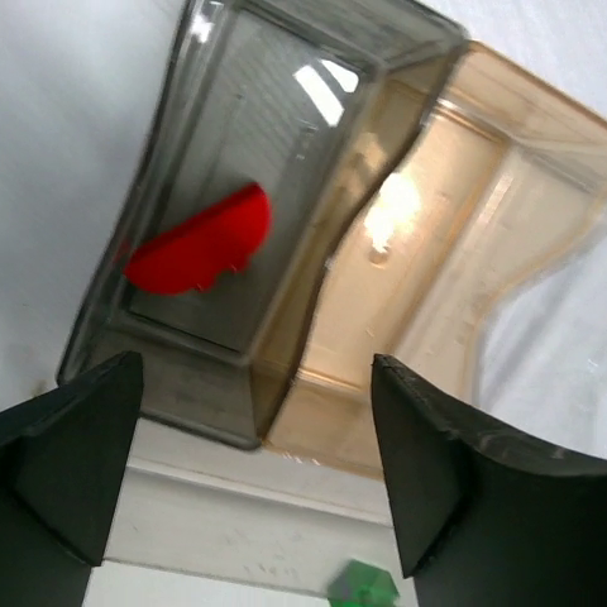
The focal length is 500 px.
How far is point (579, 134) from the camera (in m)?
0.179
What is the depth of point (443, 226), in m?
0.243
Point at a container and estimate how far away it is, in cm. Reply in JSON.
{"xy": [516, 173], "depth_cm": 23.8}
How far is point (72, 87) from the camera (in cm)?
19.7
